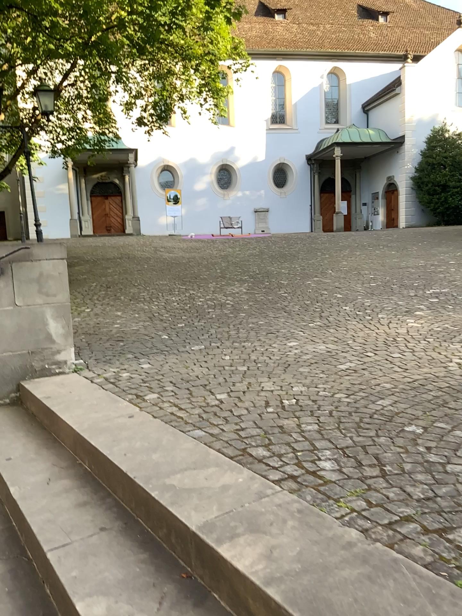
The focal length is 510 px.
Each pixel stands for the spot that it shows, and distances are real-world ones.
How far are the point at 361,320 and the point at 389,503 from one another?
3476 mm

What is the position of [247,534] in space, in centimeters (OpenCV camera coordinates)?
(5, 64, 141)

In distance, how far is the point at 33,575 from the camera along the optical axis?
5.88 feet

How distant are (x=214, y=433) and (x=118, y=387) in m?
1.01

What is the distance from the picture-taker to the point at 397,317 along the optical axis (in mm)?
4973

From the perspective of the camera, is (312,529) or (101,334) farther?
(101,334)

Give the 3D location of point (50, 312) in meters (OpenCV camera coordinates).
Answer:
(-1.23, 0.08, 3.53)

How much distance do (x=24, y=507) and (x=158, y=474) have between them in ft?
1.94

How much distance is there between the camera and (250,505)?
5.21 ft

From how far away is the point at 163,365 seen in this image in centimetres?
346

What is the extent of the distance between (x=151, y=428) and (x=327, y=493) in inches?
36.5

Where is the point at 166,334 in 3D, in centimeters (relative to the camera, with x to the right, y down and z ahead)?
(-54, 28, 436)

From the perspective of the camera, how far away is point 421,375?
3.13 meters

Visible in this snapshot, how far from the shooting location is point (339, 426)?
230 centimetres

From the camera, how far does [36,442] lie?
263 cm

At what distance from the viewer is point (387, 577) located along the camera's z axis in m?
1.21

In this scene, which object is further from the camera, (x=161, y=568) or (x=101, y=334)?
(x=101, y=334)

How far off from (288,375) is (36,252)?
1959 mm

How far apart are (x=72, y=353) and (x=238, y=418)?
1.69m

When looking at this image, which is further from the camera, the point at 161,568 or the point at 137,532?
the point at 137,532

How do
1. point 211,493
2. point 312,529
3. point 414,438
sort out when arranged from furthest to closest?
1. point 414,438
2. point 211,493
3. point 312,529

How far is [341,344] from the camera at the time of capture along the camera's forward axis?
4047mm

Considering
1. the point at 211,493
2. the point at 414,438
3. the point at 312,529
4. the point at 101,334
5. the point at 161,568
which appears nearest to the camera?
the point at 312,529
